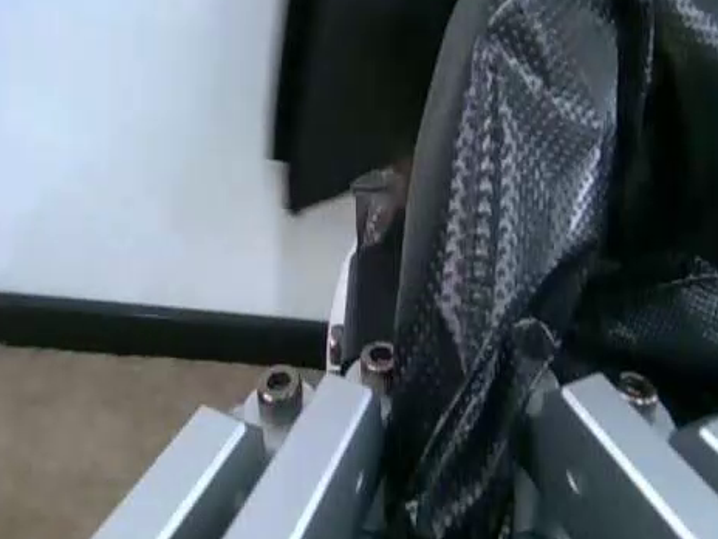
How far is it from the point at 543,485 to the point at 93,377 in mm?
495

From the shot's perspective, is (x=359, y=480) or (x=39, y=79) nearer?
(x=359, y=480)

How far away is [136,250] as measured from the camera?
46.0cm

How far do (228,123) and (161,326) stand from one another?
0.181 metres

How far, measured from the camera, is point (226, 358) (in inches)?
21.14

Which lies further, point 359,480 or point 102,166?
point 102,166

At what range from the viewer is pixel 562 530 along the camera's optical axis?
0.087 m

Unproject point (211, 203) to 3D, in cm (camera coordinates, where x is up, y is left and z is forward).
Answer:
(4.4, 13.0, 44.8)

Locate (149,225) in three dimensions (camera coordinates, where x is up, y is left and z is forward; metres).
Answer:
(0.030, 0.185, 0.449)

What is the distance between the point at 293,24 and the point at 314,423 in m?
0.279

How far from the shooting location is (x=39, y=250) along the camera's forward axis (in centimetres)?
44.2

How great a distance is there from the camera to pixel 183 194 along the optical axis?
0.438 metres

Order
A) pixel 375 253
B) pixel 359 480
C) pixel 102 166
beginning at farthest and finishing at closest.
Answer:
pixel 102 166, pixel 375 253, pixel 359 480

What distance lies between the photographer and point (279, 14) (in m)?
0.371

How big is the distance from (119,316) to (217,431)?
45.5 centimetres

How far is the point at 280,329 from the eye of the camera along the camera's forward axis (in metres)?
0.535

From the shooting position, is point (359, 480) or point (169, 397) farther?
point (169, 397)

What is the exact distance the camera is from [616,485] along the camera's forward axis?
6.9 centimetres

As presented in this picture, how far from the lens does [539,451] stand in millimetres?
88

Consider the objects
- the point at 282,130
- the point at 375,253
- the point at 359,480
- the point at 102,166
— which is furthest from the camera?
the point at 102,166

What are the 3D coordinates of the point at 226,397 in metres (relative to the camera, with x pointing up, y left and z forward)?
(-0.096, 0.133, 0.518)

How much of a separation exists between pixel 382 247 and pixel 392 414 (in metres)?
0.045

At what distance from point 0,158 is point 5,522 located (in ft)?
0.697
